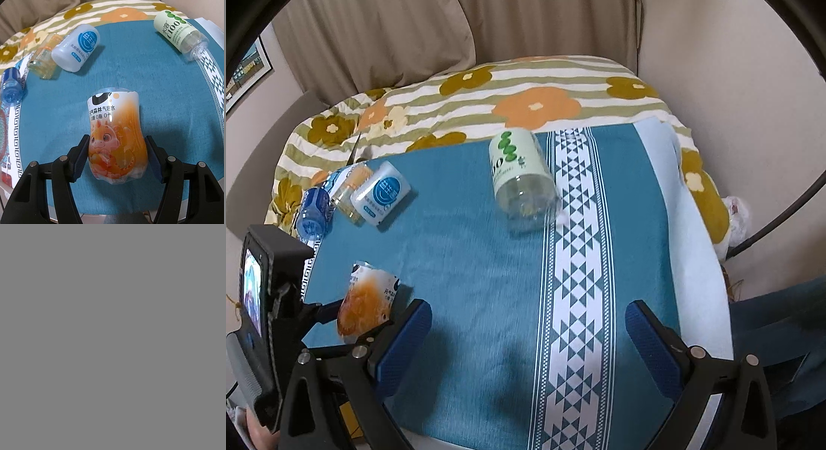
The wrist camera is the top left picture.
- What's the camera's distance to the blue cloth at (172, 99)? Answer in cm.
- That's 14.6 cm.
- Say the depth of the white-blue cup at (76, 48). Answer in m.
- Approximately 0.133 m.
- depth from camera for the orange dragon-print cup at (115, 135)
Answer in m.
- Around 0.083 m.
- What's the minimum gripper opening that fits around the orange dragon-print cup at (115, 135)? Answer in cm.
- Looks like 4.6 cm.
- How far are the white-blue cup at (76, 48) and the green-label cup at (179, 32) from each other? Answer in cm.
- Approximately 16.6 cm.
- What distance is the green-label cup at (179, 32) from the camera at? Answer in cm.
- The depth is 12.7 cm.
